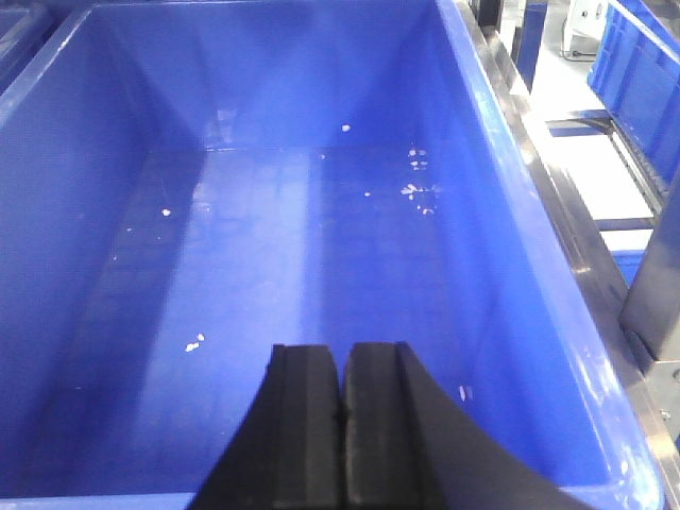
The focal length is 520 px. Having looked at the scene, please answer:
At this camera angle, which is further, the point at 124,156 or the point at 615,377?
the point at 124,156

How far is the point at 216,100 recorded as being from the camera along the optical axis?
575mm

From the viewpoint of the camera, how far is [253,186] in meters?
0.57

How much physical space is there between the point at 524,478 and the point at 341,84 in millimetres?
534

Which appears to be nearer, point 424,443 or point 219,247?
point 424,443

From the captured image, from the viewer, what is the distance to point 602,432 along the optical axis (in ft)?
0.65

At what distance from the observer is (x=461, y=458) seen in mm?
75

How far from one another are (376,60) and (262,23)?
0.12 metres

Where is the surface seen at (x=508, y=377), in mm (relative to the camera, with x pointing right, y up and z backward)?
(96, -79, -300)

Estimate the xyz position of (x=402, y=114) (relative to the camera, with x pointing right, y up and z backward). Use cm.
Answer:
(7.1, 13.8, -58.9)

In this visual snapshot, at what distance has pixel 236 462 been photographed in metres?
0.08

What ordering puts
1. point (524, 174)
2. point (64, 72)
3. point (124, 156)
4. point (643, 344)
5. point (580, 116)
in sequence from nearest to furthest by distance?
point (524, 174) < point (643, 344) < point (64, 72) < point (124, 156) < point (580, 116)

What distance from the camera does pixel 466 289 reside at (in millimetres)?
396

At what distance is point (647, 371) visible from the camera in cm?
38.4

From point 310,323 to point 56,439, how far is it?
199mm

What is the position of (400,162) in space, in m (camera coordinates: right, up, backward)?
(0.068, 0.085, -0.588)

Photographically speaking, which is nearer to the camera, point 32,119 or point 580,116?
point 32,119

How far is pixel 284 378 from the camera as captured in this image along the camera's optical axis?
98mm

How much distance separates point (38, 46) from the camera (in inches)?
18.91

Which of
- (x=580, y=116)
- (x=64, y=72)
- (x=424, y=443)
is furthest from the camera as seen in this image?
(x=580, y=116)

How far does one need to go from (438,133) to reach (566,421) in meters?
0.32

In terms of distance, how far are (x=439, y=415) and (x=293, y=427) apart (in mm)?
24

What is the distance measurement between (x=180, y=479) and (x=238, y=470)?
0.32m
